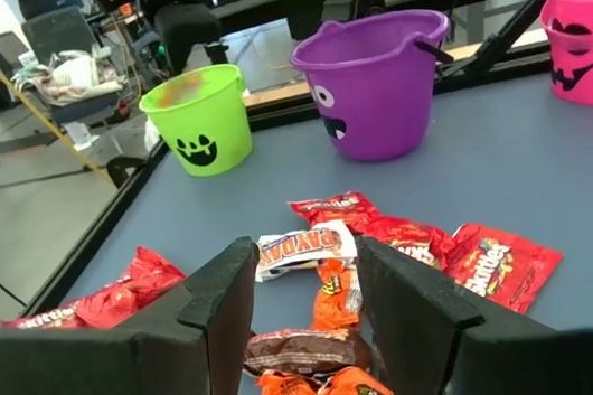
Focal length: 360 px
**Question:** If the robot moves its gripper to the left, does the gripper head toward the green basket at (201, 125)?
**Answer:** yes

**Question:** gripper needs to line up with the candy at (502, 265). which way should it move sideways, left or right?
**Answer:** right

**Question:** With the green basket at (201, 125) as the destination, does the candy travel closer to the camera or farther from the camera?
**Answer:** farther

